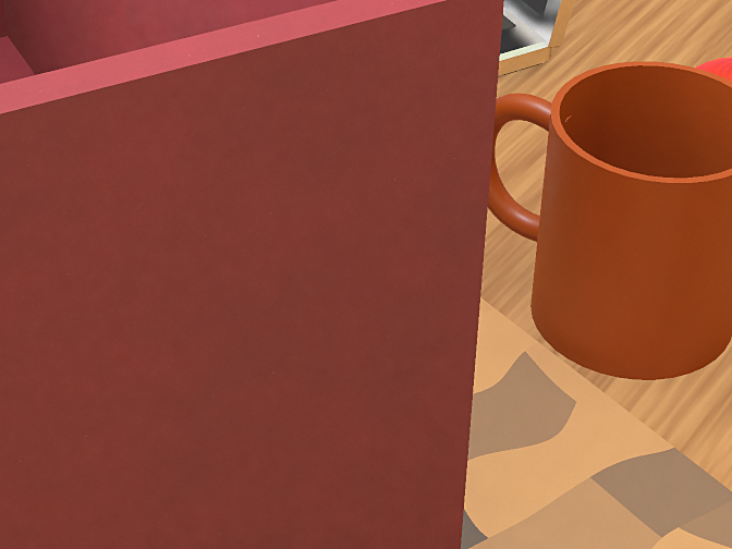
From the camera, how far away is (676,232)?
1.907 feet

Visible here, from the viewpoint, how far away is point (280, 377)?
434 mm

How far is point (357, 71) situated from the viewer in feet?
1.275

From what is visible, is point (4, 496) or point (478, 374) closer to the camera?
point (4, 496)

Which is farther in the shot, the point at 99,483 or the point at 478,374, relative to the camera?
the point at 478,374

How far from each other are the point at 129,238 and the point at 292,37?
5.8cm

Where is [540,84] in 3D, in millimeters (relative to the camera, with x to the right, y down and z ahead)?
(80, -87, 780)

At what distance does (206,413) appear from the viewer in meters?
0.428

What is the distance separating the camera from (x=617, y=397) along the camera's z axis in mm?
616

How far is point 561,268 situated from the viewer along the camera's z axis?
2.011ft

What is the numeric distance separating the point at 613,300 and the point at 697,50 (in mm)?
243

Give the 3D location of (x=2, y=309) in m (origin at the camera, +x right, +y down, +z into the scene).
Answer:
(-0.080, 0.008, 0.378)

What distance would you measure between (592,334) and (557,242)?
0.120 feet

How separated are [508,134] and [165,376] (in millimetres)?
362

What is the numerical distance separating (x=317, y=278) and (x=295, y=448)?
5.6 centimetres

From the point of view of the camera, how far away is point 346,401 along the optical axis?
17.77 inches

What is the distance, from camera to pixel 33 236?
37.1 centimetres

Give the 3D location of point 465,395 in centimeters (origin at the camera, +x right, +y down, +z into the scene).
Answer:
(2.8, 3.4, 47.4)

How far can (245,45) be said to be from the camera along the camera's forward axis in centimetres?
37.2

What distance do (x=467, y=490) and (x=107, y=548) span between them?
168mm
